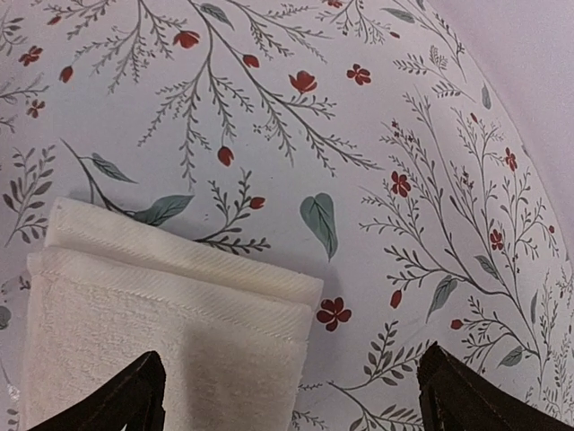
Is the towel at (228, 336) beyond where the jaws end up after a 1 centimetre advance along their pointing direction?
yes
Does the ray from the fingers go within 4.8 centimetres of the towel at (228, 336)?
yes
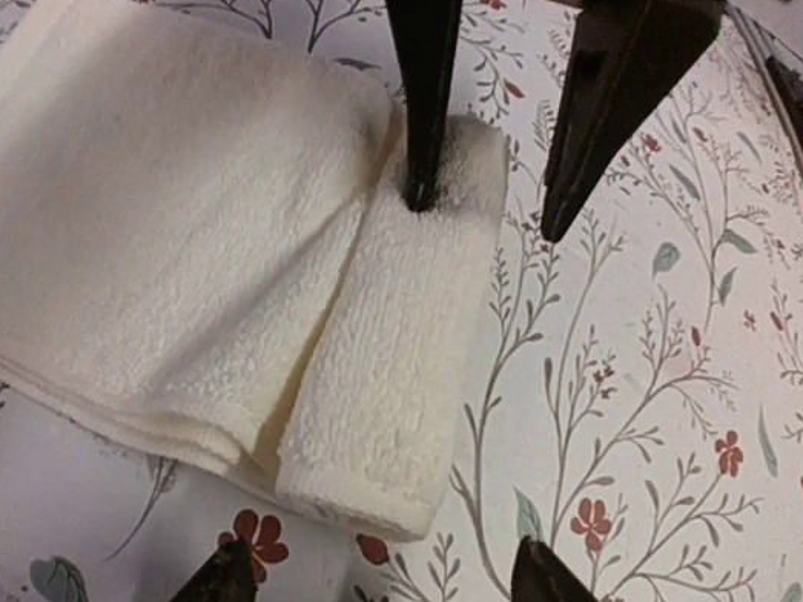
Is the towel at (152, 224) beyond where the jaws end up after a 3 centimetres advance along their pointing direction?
yes
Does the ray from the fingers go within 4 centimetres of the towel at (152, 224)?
no
